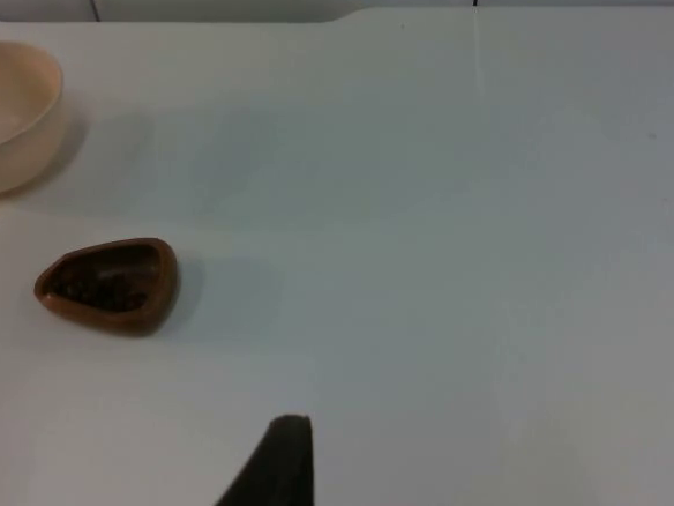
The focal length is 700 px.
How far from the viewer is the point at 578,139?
0.580 meters

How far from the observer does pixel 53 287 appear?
1.580 ft

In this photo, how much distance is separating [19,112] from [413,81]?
34.7cm

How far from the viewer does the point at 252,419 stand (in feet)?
1.392

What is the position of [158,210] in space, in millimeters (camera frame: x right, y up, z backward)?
(-138, 33, -548)

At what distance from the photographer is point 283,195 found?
553 millimetres

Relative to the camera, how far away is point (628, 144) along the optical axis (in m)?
0.573

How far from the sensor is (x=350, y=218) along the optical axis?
533mm

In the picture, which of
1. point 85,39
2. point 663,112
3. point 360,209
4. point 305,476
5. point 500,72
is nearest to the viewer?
point 305,476

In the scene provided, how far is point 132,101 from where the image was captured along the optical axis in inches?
25.35

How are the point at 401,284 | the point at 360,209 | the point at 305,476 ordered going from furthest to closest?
the point at 360,209 > the point at 401,284 > the point at 305,476

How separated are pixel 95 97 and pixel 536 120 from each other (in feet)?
1.286

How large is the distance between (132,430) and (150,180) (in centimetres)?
22.3

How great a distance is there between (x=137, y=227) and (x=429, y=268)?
0.732 feet

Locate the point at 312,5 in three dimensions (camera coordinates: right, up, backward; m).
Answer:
(-0.025, 0.255, -0.737)

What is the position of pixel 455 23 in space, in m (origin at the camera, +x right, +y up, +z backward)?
(0.117, 0.226, -0.705)

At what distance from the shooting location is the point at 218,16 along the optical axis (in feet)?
2.474

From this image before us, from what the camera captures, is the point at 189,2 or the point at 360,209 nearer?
the point at 360,209

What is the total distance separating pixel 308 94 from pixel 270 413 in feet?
1.054

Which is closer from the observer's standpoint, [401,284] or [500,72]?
[401,284]

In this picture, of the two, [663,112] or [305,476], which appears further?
[663,112]

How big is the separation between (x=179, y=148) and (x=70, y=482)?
29.3cm

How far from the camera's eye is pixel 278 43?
0.696 meters
